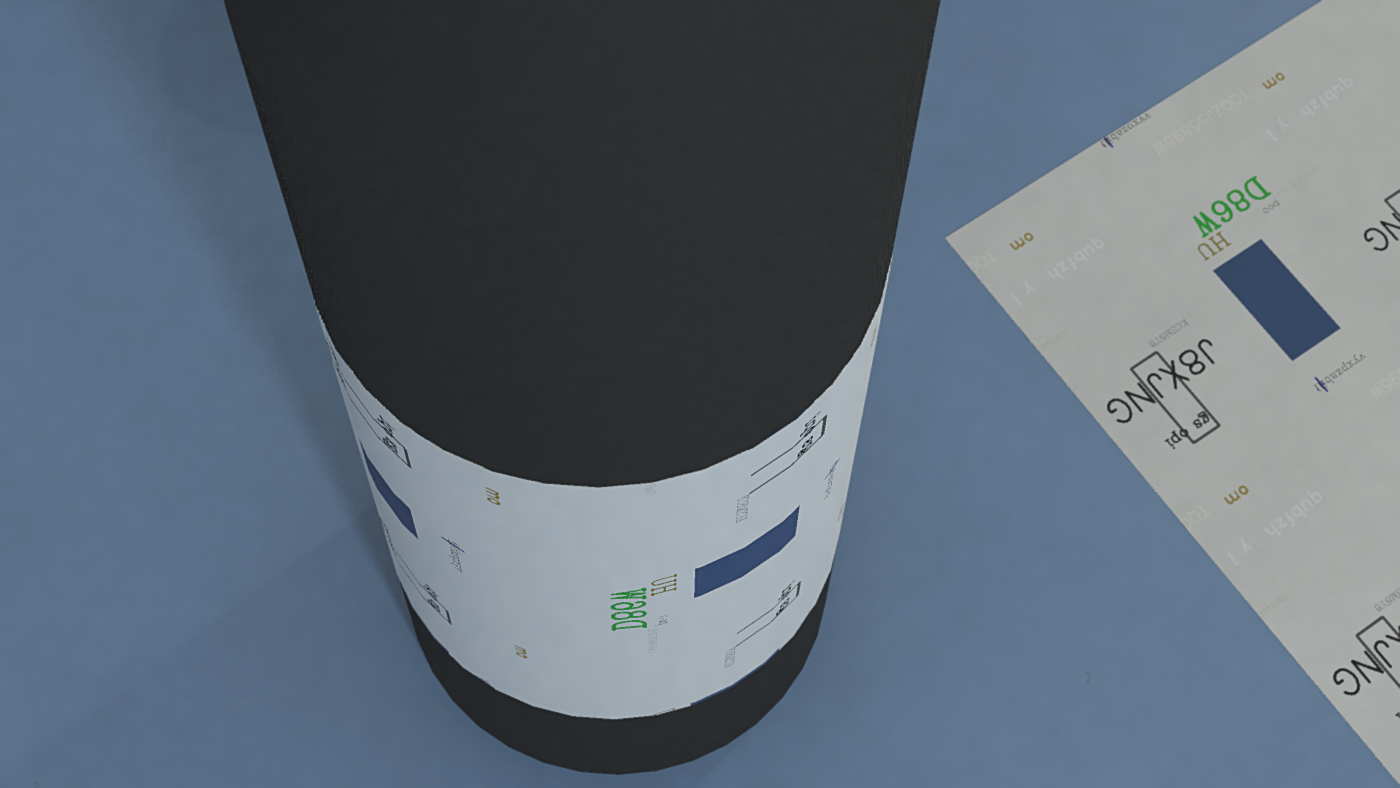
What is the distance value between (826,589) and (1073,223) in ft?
0.383

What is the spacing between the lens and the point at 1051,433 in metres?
0.505

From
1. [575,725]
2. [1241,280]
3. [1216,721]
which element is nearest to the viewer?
[575,725]

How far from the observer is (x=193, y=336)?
51.2cm

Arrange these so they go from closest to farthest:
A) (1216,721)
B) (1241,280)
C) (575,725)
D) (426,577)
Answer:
1. (426,577)
2. (575,725)
3. (1216,721)
4. (1241,280)

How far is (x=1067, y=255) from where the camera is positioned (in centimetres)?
52.3

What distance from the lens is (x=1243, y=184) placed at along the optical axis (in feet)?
1.742

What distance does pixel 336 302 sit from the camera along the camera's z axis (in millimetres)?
315

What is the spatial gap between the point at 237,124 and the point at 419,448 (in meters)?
0.216

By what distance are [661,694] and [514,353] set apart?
146mm

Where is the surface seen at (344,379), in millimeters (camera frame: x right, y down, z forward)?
(-53, -2, 349)

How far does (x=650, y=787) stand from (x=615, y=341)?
202 mm

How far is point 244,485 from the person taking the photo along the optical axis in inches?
19.59

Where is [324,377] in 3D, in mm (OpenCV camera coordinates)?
(-81, -4, 508)

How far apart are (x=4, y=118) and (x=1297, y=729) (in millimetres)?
315

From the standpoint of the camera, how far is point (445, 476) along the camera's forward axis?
1.127ft

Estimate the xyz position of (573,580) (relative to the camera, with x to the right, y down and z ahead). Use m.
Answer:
(-0.020, 0.029, 0.368)

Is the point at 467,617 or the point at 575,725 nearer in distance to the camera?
the point at 467,617

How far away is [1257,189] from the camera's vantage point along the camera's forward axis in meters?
0.530

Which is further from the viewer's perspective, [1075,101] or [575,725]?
[1075,101]

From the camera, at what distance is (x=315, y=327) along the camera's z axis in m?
0.513

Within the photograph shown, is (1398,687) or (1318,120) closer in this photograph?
(1398,687)
